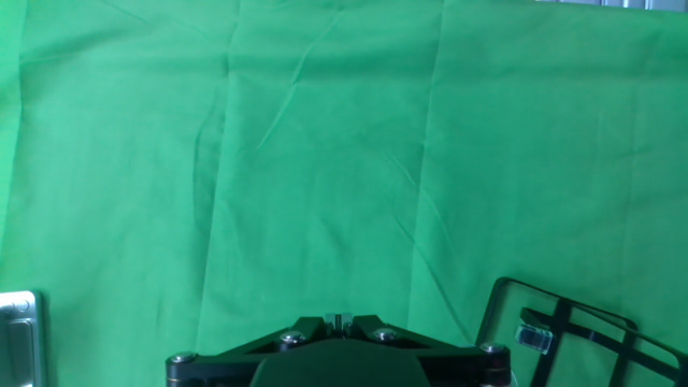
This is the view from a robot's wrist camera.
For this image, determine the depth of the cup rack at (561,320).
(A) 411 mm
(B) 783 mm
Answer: A
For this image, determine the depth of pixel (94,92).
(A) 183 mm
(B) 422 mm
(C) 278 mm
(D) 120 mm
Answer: B
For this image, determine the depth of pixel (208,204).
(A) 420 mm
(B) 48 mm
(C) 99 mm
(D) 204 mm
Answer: A
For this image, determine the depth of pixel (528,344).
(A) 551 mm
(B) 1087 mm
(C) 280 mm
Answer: C
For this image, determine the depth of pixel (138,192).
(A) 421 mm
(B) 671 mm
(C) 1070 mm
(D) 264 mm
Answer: A
